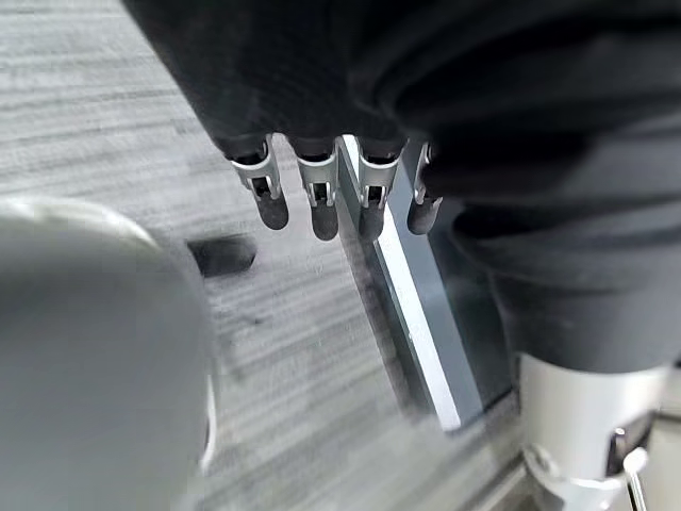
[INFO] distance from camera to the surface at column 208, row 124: 0.083m
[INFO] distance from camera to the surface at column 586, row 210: 0.053m
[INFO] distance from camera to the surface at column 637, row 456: 0.077m
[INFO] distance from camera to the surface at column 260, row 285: 0.576m
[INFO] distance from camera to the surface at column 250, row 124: 0.080m
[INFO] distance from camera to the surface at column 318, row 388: 0.631m
